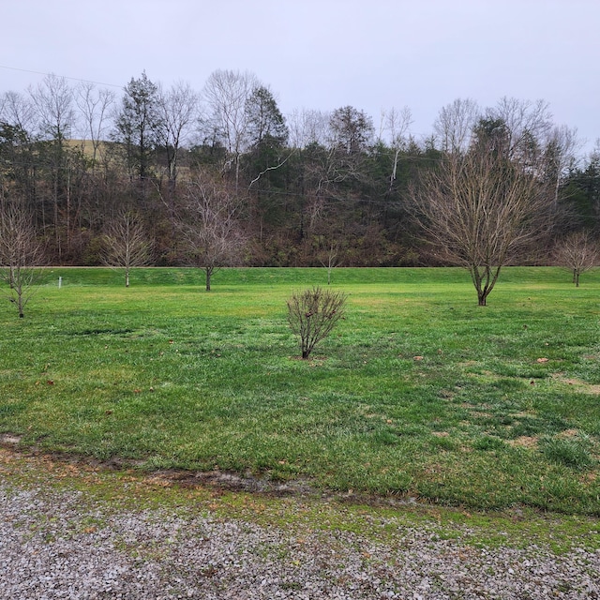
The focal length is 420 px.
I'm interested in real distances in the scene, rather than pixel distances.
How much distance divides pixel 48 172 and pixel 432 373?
4915 centimetres

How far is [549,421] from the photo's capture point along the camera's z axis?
4500mm

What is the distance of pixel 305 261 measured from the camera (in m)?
44.4

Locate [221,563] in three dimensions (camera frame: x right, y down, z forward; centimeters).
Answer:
(-43, 145, 233)

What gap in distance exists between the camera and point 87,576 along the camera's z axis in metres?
2.22

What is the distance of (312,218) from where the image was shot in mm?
48875

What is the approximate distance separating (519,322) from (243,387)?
30.3 feet

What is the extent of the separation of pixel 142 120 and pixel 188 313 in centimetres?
4223

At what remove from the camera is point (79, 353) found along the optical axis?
7832 mm

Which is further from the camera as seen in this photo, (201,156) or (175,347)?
(201,156)

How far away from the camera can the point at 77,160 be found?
45.9 m

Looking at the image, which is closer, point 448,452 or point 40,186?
point 448,452

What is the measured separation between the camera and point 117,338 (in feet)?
30.6

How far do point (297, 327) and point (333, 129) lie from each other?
49717mm

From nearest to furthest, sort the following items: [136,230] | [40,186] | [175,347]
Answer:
[175,347] → [136,230] → [40,186]

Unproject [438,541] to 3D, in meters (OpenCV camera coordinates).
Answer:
(0.83, 1.44, 2.52)

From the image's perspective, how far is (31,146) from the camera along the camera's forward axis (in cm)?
4422

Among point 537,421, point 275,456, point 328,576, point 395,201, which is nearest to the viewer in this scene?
point 328,576

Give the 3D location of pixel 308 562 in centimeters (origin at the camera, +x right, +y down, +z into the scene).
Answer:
(5, 145, 233)

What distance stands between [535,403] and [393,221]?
49.4 metres

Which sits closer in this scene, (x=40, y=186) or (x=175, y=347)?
(x=175, y=347)

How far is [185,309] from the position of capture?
14938mm

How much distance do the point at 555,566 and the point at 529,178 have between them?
16729 millimetres
